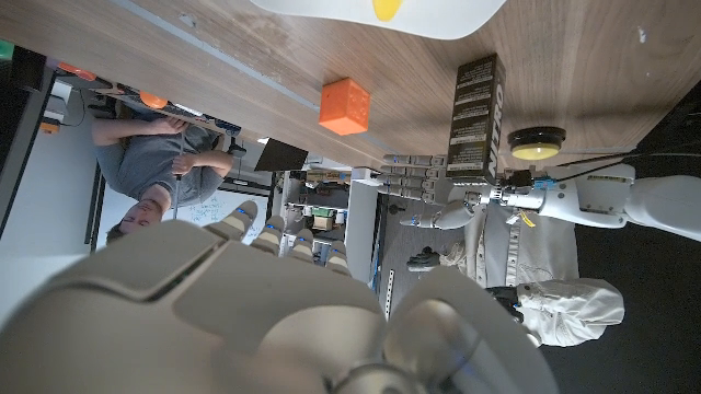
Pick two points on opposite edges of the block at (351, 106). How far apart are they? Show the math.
True span ≈ 7.4 cm
Opposite edges: (320, 104), (369, 108)
Apparent span = √((369 - 320)² + (108 - 104)²) = 49 px
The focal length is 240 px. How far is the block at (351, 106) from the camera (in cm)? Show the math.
Depth = focal length · true span / apparent span = 240 · 7.4 / 49 = 36.2 cm
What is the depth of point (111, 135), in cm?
116.6
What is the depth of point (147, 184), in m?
1.25
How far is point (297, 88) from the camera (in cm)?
38.3
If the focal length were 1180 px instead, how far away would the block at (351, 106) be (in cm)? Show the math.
Depth = focal length · true span / apparent span = 1180 · 7.4 / 49 = 178.2 cm
